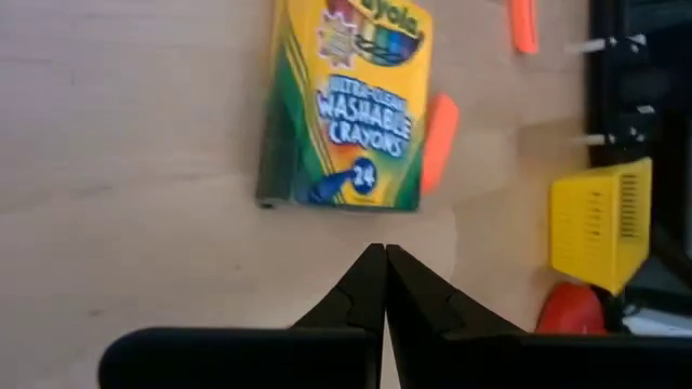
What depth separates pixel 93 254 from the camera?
0.11 metres

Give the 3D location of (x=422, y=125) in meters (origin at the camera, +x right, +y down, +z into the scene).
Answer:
(0.036, -0.036, 0.172)

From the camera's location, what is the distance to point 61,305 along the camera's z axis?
0.344 ft

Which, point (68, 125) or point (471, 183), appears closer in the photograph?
point (68, 125)

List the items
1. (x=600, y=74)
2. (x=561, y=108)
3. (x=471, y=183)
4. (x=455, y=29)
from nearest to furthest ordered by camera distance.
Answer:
(x=455, y=29)
(x=471, y=183)
(x=561, y=108)
(x=600, y=74)

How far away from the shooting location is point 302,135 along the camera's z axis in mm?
131

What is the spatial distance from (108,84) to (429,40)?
0.450ft

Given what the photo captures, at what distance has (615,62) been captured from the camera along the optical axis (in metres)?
0.40

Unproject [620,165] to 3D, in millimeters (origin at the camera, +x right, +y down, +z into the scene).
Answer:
(310, -37, 397)

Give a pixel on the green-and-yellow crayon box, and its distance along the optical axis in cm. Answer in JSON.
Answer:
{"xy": [351, 103], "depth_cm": 14.5}

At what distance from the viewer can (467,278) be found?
25.8cm

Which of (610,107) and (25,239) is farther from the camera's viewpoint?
(610,107)

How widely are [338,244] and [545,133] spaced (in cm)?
27.0

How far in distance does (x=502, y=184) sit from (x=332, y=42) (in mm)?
205

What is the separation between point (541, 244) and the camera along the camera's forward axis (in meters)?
0.35

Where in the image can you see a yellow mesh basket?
(600,220)

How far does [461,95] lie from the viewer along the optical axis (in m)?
0.24

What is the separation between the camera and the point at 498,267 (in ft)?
0.95

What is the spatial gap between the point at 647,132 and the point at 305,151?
454 millimetres
